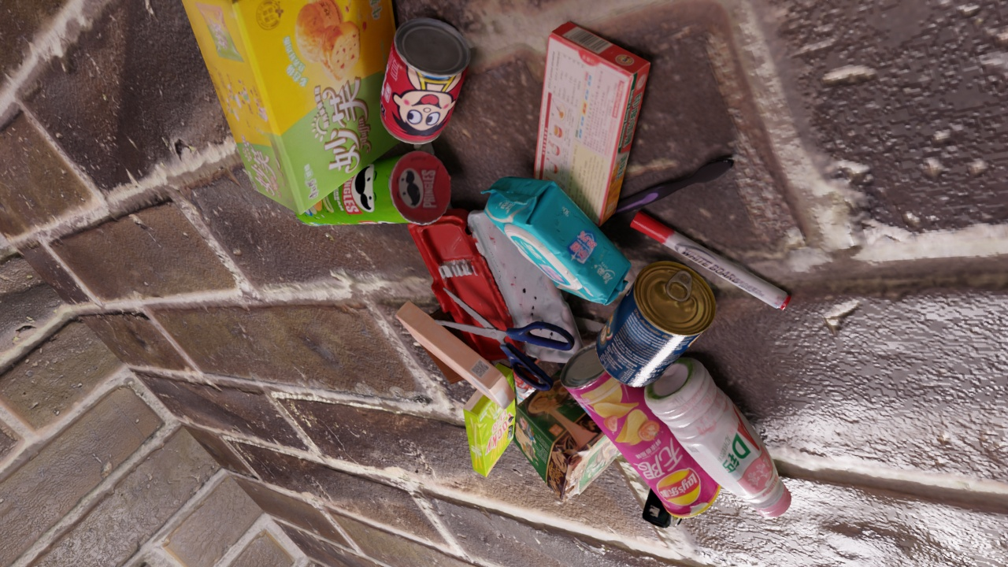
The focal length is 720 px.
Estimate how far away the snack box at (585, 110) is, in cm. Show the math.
Opposite edges: (567, 22), (600, 224)
Physical size across the view ≈ 16.7 cm
Size in pixels = √((600 − 567)² + (224 − 22)²) = 205 px
Depth = focal length × physical size / size in pixels = 720 × 16.7 / 205 = 58.7 cm
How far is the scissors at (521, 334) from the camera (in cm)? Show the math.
Opposite edges: (445, 289), (564, 351)
Physical size across the view ≈ 14.6 cm
Size in pixels = √((564 − 445)² + (351 − 289)²) = 134 px
Depth = focal length × physical size / size in pixels = 720 × 14.6 / 134 = 78.4 cm
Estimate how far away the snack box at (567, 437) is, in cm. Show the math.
Opposite edges: (524, 399), (592, 482)
Physical size across the view ≈ 12.8 cm
Size in pixels = √((592 − 524)² + (482 − 399)²) = 107 px
Depth = focal length × physical size / size in pixels = 720 × 12.8 / 107 = 86.1 cm
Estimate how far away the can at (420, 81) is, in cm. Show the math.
Opposite edges: (440, 20), (405, 142)
Physical size across the view ≈ 11.2 cm
Size in pixels = √((440 − 405)² + (142 − 20)²) = 127 px
Depth = focal length × physical size / size in pixels = 720 × 11.2 / 127 = 63.5 cm
